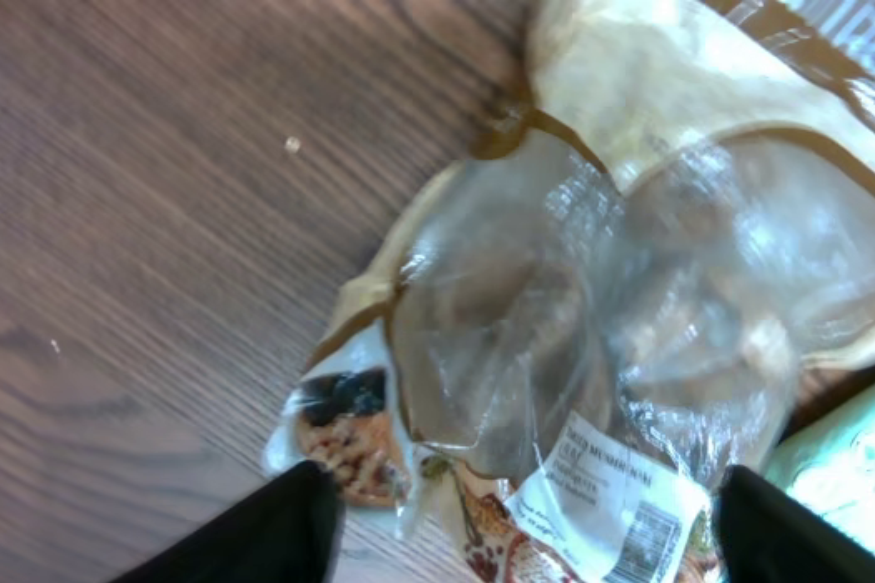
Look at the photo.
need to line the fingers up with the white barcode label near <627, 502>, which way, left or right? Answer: right
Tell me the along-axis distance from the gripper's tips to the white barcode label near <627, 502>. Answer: 11 mm
